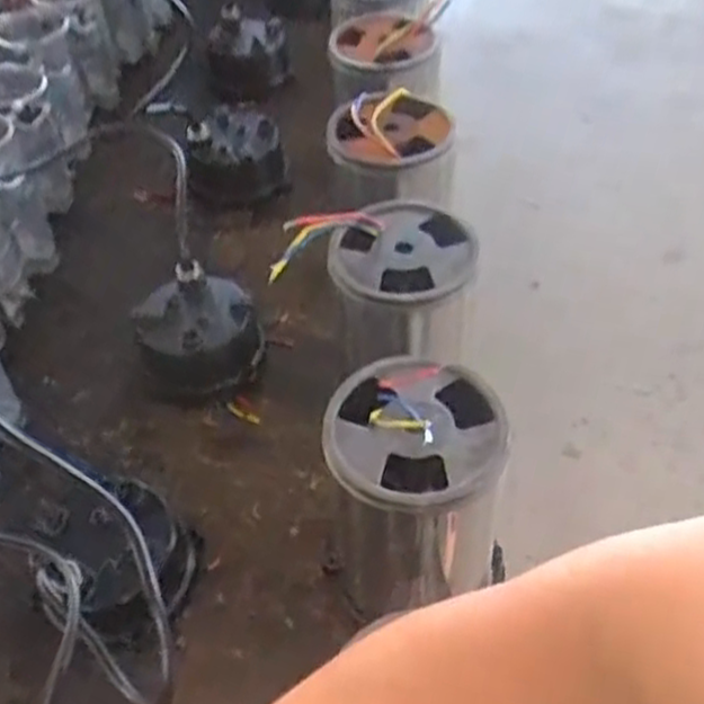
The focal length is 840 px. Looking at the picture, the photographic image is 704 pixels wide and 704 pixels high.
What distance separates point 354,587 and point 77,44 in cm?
83.2

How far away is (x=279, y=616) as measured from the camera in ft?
2.182

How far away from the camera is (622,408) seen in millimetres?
1753

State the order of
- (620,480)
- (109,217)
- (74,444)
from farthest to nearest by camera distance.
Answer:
(620,480) > (109,217) > (74,444)

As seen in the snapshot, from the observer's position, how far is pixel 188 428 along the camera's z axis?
0.787m

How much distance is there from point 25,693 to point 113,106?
0.846 metres

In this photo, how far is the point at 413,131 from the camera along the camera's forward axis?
0.796 meters

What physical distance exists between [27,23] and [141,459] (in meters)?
0.660

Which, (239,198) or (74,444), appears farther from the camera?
(239,198)

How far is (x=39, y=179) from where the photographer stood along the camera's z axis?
0.998 m

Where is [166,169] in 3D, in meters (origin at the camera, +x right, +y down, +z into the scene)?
(-0.231, -0.226, 1.038)

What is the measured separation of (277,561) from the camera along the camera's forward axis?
70.5 centimetres

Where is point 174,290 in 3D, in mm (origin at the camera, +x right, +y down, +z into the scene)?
(-175, -61, 819)

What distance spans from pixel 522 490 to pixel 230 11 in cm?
103.3

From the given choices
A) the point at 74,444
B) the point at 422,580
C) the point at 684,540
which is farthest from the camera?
the point at 74,444

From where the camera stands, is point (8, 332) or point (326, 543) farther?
point (8, 332)

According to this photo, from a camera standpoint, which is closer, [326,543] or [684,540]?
[684,540]

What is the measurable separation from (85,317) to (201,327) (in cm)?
22.0

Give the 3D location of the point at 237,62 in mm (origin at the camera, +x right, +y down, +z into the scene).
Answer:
(-171, -430, 1246)

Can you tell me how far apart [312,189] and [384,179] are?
0.278 meters

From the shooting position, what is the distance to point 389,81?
0.900m

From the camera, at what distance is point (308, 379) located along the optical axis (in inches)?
34.59

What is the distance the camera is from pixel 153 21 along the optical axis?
1.257 metres
